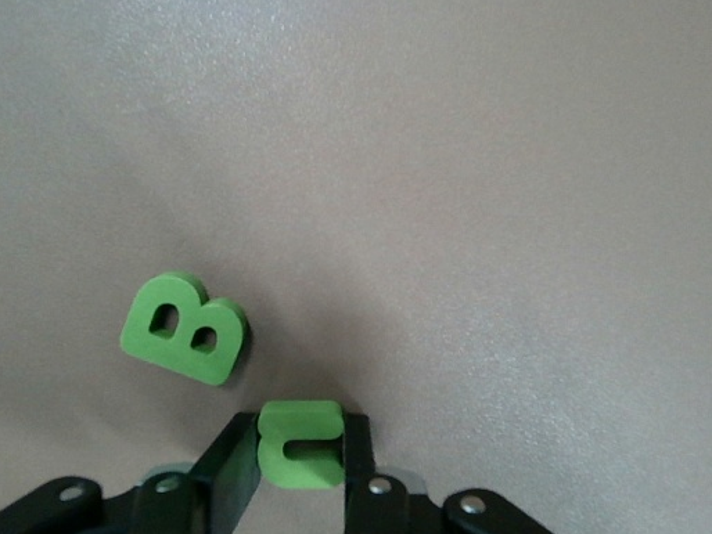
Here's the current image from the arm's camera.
### Estimate, in the real 3D scene, the distance from the small green letter at pixel (299, 421) to pixel (139, 38). If it isn't there, say 'none'.
11.2 centimetres.

